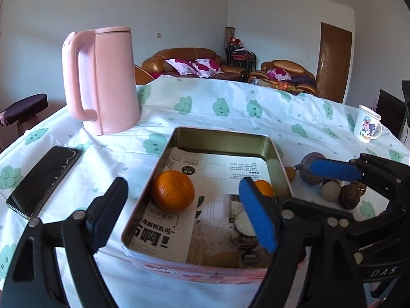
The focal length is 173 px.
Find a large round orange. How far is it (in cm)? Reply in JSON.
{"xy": [172, 190], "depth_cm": 16.2}
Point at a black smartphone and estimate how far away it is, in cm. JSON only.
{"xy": [45, 180], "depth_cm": 18.9}
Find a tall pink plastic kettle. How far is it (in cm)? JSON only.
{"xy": [100, 80], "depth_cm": 28.4}
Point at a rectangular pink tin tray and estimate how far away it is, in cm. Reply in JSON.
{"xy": [224, 135], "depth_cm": 25.8}
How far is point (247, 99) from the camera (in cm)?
43.9
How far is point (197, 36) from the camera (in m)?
3.330
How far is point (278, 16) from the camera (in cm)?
307.1
